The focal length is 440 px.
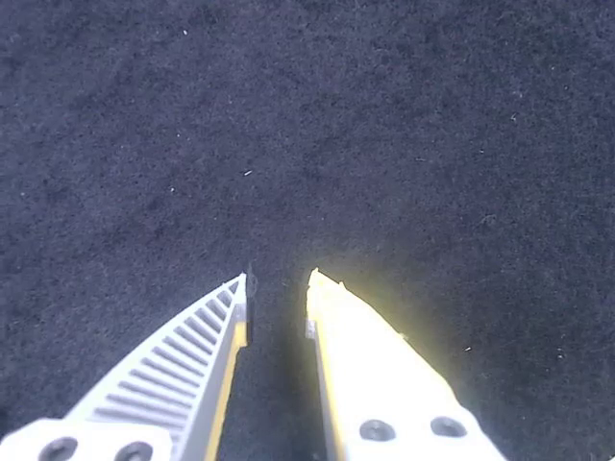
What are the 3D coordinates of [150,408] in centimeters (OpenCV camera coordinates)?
(-2.6, 3.3, 7.9)

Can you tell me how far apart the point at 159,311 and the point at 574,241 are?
0.15 m

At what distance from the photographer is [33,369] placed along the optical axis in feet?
0.46

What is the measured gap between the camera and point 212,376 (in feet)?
0.30

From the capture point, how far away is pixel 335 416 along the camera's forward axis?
8.1 cm

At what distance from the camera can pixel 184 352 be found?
95 mm

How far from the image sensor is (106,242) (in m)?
0.14

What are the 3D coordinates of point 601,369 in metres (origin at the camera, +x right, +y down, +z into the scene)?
(0.110, 0.052, 0.157)

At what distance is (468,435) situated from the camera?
0.07 metres

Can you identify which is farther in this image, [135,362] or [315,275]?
[315,275]

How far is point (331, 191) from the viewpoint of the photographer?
0.15 m

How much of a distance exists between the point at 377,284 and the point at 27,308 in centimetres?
11.5

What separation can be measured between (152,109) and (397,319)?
0.365 ft

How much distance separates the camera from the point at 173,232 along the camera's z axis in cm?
14.7

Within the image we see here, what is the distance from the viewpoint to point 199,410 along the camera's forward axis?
8.0 cm

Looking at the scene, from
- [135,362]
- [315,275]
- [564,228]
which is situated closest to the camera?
[135,362]

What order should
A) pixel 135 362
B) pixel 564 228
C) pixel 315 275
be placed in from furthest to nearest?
pixel 564 228 > pixel 315 275 > pixel 135 362

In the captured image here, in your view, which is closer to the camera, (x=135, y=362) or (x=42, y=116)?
(x=135, y=362)

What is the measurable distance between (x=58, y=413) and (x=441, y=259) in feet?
0.45

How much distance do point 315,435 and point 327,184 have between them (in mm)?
84

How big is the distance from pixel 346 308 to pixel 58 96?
0.12m

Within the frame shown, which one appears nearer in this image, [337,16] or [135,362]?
[135,362]

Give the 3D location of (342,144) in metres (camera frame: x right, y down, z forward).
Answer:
(0.016, -0.028, 0.155)
